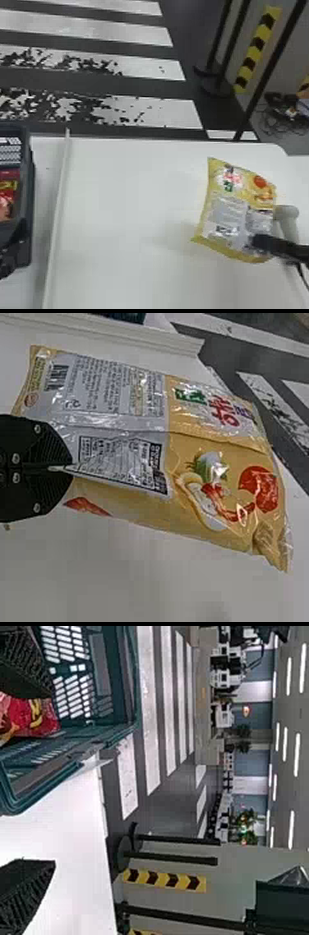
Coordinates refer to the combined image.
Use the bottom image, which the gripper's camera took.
Which is the closer of the two, the red bag near (25,716) or pixel (290,785)?
the red bag near (25,716)
From this vantage point, how far off is pixel (192,683)?
6.08 m
What's the distance between pixel (220,674) and the red bag near (25,716)?
8.88 m
